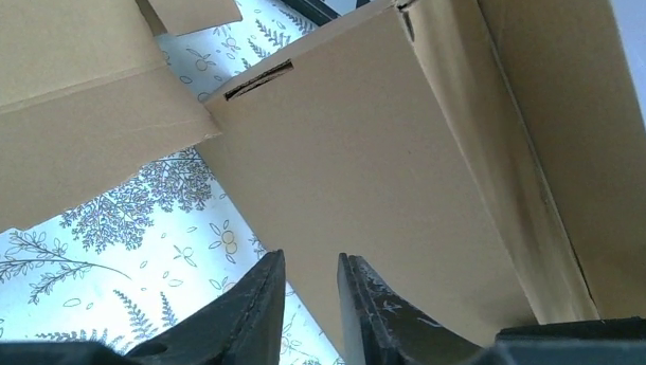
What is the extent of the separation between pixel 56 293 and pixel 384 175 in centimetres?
18.2

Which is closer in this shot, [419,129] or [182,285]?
[419,129]

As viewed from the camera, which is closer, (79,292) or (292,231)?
(79,292)

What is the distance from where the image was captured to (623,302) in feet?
0.776

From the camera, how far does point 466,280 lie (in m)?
0.223

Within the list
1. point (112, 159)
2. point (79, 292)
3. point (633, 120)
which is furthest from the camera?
point (79, 292)

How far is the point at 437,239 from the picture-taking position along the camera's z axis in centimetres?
21.9

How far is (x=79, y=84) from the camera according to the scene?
9.57 inches

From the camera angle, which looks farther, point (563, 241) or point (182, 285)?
point (182, 285)

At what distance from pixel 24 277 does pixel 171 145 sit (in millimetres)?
100

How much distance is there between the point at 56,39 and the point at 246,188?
133mm

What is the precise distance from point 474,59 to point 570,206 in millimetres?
91

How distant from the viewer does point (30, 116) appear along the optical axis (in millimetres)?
221

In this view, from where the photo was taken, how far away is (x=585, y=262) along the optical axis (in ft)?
0.774

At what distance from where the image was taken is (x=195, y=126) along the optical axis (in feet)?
0.837

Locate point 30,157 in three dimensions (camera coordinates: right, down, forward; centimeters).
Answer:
(-13.5, -1.2, 20.8)

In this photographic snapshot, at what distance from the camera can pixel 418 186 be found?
20.8cm

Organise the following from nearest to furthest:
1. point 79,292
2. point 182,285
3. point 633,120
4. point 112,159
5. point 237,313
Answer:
point 237,313 → point 633,120 → point 112,159 → point 79,292 → point 182,285

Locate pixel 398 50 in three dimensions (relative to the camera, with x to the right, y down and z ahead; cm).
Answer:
(2.9, -5.0, 17.5)

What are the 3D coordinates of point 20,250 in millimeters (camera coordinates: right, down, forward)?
(-154, 35, 228)

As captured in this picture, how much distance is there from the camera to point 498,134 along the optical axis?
0.659 ft

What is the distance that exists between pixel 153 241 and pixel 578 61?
24.1 centimetres
